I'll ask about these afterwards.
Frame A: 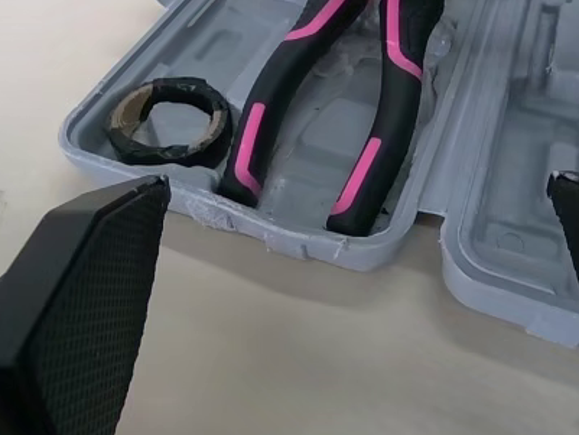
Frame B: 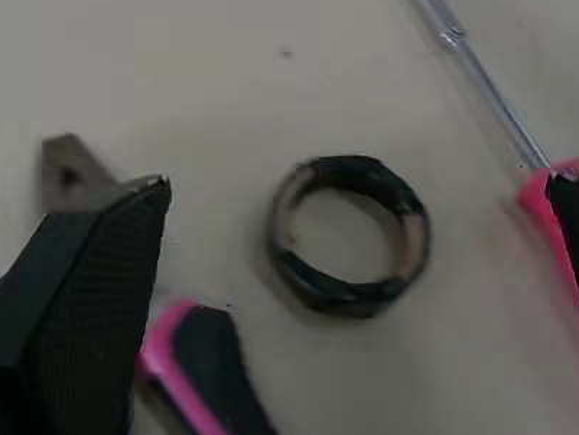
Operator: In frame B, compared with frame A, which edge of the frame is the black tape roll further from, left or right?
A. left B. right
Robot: A. left
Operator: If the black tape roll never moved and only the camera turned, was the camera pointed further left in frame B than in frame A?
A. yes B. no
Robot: A. yes
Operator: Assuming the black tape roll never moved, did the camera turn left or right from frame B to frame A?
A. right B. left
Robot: A. right
